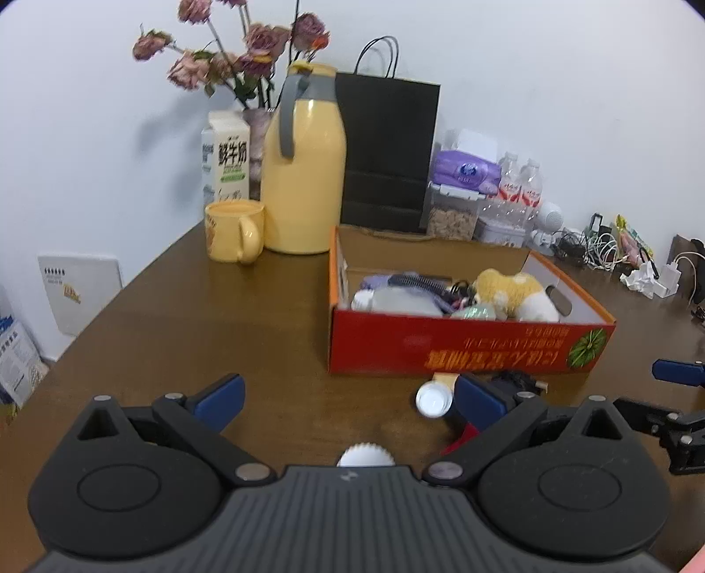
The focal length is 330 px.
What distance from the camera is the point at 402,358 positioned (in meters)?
0.285

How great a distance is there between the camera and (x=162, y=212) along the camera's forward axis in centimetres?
74.0

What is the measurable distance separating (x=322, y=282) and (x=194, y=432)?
0.383 m

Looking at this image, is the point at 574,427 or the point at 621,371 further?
the point at 621,371

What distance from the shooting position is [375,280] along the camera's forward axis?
1.490 ft

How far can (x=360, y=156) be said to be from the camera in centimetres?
60.1

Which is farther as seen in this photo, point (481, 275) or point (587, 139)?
point (587, 139)

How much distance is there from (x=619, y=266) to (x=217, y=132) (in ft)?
3.458

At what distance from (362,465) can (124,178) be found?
2.926 feet

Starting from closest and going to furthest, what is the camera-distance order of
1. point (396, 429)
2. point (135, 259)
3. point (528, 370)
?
point (396, 429) → point (528, 370) → point (135, 259)

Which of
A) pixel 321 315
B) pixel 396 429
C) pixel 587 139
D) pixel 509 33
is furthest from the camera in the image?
pixel 587 139

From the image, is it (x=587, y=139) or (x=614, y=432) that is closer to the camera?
(x=614, y=432)

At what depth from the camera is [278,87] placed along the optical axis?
0.586 m

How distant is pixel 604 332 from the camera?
0.289m

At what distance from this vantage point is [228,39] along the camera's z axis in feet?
1.797

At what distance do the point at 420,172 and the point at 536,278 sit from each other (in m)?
0.303

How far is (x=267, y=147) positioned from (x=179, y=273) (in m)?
0.234

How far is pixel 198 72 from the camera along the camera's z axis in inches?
16.06

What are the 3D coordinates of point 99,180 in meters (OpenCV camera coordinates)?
(-0.699, -0.320, 0.681)

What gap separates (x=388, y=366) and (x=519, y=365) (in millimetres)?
140

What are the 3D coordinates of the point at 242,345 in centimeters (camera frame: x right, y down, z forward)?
(-10.9, 5.1, 31.6)

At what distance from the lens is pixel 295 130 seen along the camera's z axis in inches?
17.22

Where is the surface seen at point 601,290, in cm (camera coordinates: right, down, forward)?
(55.8, -1.1, 57.6)
